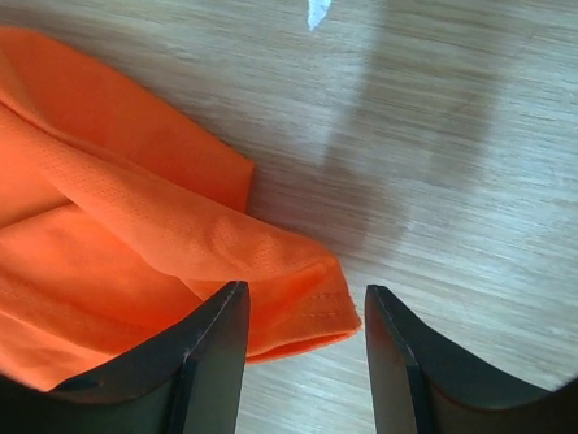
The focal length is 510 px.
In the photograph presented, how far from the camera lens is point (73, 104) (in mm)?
186

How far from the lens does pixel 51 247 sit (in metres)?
0.237

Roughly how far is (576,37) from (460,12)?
0.034m

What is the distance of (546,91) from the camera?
0.155 meters

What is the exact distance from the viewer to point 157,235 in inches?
6.80

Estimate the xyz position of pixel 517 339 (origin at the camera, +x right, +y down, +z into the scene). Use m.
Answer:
(0.092, 0.049, 0.197)

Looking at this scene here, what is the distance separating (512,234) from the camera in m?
0.179

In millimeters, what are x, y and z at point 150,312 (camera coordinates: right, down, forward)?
(-63, 43, 231)

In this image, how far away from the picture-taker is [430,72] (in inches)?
6.46

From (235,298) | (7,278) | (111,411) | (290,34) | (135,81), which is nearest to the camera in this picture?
(111,411)

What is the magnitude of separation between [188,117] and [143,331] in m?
0.098

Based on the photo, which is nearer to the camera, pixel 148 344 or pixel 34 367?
pixel 148 344

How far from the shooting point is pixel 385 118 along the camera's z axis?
0.576ft

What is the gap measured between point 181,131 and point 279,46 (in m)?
0.048

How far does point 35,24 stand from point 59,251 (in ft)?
0.318

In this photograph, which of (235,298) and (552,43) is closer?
(235,298)

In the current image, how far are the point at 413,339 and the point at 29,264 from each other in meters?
0.205

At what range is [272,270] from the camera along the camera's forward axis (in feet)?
0.568

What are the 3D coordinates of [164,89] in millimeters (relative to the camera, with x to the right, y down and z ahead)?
(-48, -49, 198)

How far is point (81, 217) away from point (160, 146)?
0.067 meters

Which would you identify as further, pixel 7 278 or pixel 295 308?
pixel 7 278

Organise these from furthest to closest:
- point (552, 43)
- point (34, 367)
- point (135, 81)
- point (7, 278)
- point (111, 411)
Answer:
point (34, 367)
point (7, 278)
point (135, 81)
point (552, 43)
point (111, 411)

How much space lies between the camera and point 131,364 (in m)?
0.084
